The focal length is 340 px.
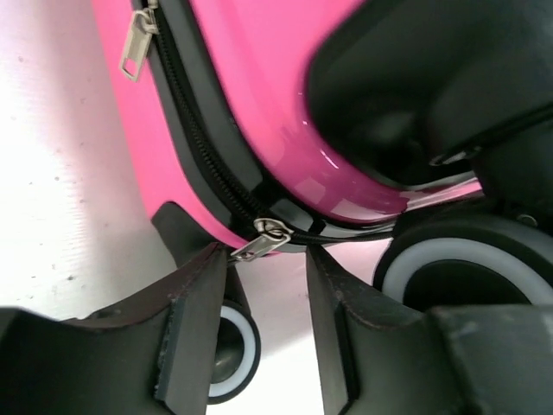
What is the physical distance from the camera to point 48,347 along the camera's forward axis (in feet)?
0.129

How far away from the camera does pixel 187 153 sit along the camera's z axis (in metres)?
0.148

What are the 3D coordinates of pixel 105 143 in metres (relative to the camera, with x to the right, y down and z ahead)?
(-0.120, -0.047, 0.233)

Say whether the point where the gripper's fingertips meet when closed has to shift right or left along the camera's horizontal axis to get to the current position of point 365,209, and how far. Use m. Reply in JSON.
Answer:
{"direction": "right", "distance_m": 0.039}

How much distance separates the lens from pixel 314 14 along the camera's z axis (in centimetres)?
9.7

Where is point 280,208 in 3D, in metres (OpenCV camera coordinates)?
(0.001, -0.001, 0.136)

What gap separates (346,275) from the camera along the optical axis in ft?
0.335

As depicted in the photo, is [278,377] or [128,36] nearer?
[128,36]

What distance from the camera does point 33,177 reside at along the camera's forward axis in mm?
201

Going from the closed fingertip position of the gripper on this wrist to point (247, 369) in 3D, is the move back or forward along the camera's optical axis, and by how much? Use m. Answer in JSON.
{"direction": "forward", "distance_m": 0.039}

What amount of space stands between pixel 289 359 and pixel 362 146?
0.203 m

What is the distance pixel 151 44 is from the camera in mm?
143

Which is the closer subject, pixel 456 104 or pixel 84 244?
pixel 456 104

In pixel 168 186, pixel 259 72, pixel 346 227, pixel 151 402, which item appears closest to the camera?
pixel 151 402

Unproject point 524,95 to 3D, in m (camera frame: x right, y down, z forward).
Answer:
(0.057, -0.027, 0.077)

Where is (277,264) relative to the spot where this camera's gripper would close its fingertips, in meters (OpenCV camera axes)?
(0.005, 0.028, 0.134)

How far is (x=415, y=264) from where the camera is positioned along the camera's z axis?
0.313ft

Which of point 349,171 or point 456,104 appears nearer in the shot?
point 456,104

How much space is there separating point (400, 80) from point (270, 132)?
0.045m

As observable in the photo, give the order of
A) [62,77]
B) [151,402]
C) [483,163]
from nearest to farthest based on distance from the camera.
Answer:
1. [151,402]
2. [483,163]
3. [62,77]

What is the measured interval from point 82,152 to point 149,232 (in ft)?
0.224

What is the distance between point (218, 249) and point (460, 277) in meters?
0.084

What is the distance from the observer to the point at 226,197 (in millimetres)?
142

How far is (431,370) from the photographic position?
0.035 m

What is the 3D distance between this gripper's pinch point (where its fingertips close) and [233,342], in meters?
0.072

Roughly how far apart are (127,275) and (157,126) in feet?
0.335

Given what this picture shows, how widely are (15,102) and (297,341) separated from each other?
25.6 centimetres
